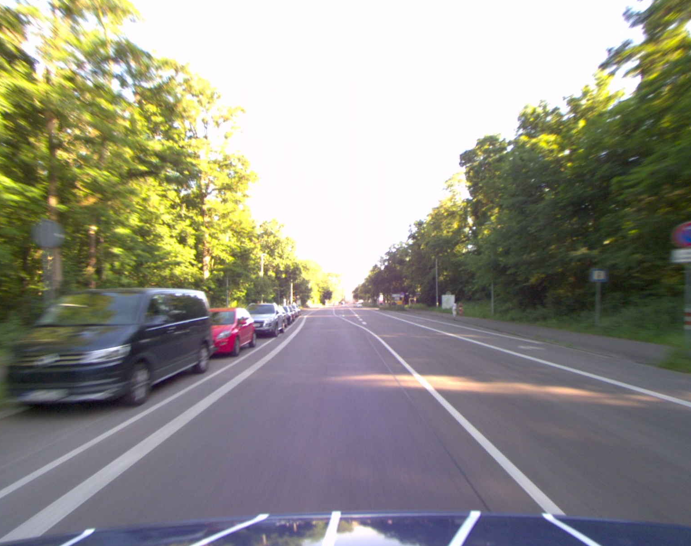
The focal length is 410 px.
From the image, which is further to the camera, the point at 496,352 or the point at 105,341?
the point at 496,352

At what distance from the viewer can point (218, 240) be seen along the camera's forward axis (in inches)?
1373

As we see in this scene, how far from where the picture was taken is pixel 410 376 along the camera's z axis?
8.93 meters

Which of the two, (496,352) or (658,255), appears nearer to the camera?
(496,352)

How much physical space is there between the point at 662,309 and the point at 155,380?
57.9 ft

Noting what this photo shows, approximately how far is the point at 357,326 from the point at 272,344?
441 inches

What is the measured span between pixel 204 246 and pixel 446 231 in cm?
3912

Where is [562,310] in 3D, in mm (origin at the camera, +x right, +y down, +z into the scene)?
(12944, 2305, 24820)

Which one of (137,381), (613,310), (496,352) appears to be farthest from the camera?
(613,310)

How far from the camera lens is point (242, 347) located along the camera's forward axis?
13.0 m

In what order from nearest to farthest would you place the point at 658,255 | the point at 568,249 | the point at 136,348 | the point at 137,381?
the point at 137,381 → the point at 136,348 → the point at 658,255 → the point at 568,249

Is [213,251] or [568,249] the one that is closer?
[568,249]

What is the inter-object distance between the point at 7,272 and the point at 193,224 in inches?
822

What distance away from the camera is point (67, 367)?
5.51m

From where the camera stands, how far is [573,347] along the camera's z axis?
49.1ft

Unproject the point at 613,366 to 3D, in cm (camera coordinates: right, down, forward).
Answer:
(723, 256, 1113)

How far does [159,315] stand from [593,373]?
32.4ft

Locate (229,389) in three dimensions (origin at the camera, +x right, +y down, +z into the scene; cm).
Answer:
(-236, 236, 810)

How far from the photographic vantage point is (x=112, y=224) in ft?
63.5

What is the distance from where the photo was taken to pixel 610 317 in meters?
20.1

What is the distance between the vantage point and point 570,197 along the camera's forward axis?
20837 mm

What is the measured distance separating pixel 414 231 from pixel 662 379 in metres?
70.3

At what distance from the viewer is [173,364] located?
751 cm
